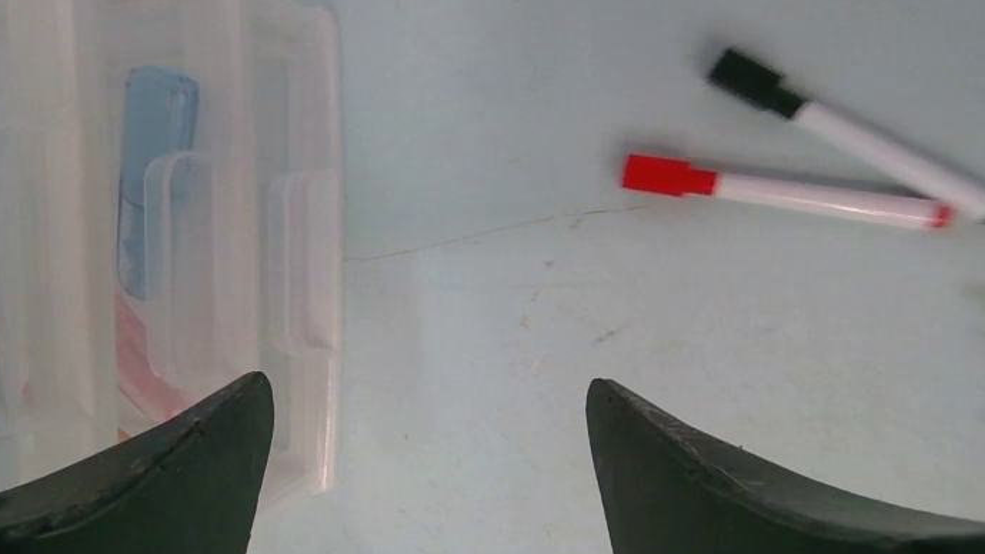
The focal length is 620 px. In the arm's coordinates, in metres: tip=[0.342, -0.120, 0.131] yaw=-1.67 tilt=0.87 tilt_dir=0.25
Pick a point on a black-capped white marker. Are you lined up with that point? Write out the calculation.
Black-capped white marker: pixel (741, 74)
Spot straight below the gripper: (538, 338)
Gap right in the image: about 0.075 m
Gap up in the image: about 0.097 m
Image right, in the arm's axes = (cos(yaw), sin(yaw)) = (cos(-1.67), sin(-1.67)) = (-0.099, -0.995)
Image up, in the arm's axes = (-sin(yaw), cos(yaw)) = (0.995, -0.099)
Move = gap right * image right + gap up * image up = 0.075 * (-0.099, -0.995) + 0.097 * (0.995, -0.099) = (0.089, -0.084) m
Target = tip + move = (0.342, -0.120) + (0.089, -0.084) = (0.431, -0.204) m
Distance to move = sqrt(0.089^2 + (-0.084)^2) = 0.122 m
Lined up (within 0.02 m)? 0.122 >= 0.02, so no
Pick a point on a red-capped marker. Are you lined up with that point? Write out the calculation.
Red-capped marker: pixel (657, 174)
Spot straight below the gripper: (538, 338)
Gap right in the image: about 0.047 m
Gap up in the image: about 0.065 m
Image right, in the arm's axes = (cos(yaw), sin(yaw)) = (cos(-1.67), sin(-1.67)) = (-0.099, -0.995)
Image up, in the arm's axes = (-sin(yaw), cos(yaw)) = (0.995, -0.099)
Move = gap right * image right + gap up * image up = 0.047 * (-0.099, -0.995) + 0.065 * (0.995, -0.099) = (0.060, -0.053) m
Target = tip + move = (0.342, -0.120) + (0.060, -0.053) = (0.402, -0.173) m
Distance to move = sqrt(0.060^2 + (-0.053)^2) = 0.080 m
Lined up (within 0.02 m)? 0.080 >= 0.02, so no
